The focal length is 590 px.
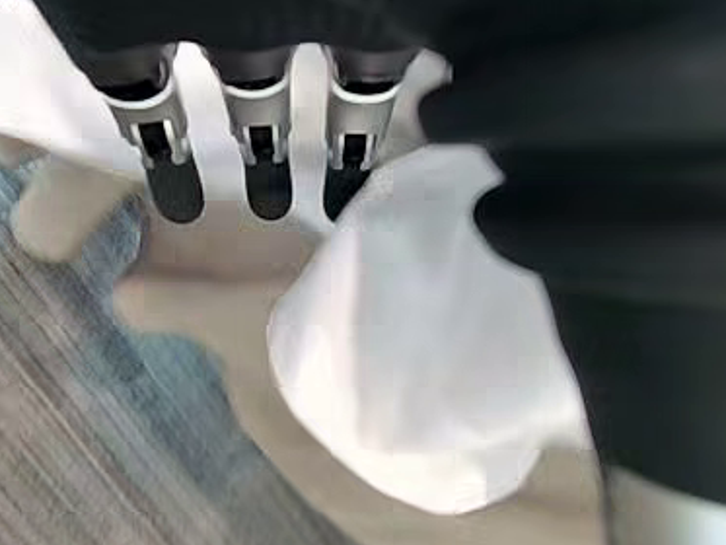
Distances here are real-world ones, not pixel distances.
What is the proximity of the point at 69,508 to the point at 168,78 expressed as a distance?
0.59m

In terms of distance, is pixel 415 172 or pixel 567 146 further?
pixel 415 172

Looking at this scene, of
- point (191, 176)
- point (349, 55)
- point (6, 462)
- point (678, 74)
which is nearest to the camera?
point (678, 74)

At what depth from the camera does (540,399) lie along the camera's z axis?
0.16 m

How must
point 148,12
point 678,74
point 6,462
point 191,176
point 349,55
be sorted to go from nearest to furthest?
1. point 678,74
2. point 148,12
3. point 349,55
4. point 191,176
5. point 6,462

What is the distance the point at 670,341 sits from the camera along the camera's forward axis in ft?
0.22

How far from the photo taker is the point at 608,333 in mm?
72

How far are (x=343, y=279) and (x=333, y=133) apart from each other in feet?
0.13

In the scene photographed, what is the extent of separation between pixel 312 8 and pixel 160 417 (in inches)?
23.16

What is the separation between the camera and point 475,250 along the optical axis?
158mm

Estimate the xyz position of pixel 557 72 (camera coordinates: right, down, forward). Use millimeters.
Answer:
(18, -19, 58)

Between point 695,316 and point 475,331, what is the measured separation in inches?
3.80

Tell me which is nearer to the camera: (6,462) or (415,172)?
(415,172)

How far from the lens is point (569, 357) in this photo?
80mm

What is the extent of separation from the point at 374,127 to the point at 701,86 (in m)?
0.10

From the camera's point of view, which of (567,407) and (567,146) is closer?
(567,146)

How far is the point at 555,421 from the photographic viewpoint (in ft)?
0.51

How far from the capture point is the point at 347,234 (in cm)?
16.5

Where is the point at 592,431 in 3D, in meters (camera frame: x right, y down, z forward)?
(0.029, 0.020, 0.082)

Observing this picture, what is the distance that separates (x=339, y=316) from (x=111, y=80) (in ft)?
0.28

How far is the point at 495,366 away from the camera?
158 mm

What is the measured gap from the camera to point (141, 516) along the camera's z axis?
0.60 metres

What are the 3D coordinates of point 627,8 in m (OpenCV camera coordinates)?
(0.022, -0.023, 0.053)
